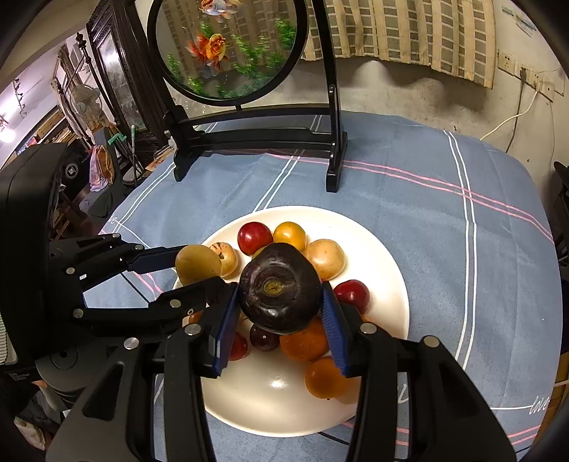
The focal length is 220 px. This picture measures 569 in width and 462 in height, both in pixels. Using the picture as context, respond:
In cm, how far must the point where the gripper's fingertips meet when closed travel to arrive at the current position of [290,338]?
7.4

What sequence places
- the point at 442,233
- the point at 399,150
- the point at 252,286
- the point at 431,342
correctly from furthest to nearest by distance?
1. the point at 399,150
2. the point at 442,233
3. the point at 252,286
4. the point at 431,342

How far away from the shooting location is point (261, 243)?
0.808 ft

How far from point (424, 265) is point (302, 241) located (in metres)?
0.148

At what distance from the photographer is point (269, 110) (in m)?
0.322

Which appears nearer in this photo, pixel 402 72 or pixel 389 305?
pixel 389 305

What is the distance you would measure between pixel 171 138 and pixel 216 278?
1281 mm

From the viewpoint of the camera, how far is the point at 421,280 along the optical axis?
20.4cm

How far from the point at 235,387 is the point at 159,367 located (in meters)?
0.160

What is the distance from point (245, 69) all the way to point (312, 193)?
231 millimetres

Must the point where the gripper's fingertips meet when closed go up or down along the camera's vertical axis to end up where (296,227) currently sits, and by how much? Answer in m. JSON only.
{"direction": "up", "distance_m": 0.042}

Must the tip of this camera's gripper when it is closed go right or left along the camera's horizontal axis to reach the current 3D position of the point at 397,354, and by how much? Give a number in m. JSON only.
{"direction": "right", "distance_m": 0.042}

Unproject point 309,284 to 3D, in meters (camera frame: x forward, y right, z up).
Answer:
(0.106, 0.014, -0.026)

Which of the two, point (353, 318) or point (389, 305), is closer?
point (353, 318)

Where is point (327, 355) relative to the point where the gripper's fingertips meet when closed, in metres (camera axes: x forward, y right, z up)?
(0.040, 0.040, -0.073)

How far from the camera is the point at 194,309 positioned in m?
0.126

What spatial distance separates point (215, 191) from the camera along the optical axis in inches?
14.79

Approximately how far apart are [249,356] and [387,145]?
39.6 cm

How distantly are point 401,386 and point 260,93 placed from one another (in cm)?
43.1

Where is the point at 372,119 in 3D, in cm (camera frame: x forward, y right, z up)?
(41.2, 20.4, 25.3)

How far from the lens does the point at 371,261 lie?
0.217 meters

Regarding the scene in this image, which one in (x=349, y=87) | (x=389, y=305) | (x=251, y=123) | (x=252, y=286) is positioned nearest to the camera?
(x=252, y=286)

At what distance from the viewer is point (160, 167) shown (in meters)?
0.486

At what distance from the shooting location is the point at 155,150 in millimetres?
1351

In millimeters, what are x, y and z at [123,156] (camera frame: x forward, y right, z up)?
(1677, -1587, 761)

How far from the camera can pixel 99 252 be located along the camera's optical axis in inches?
4.90
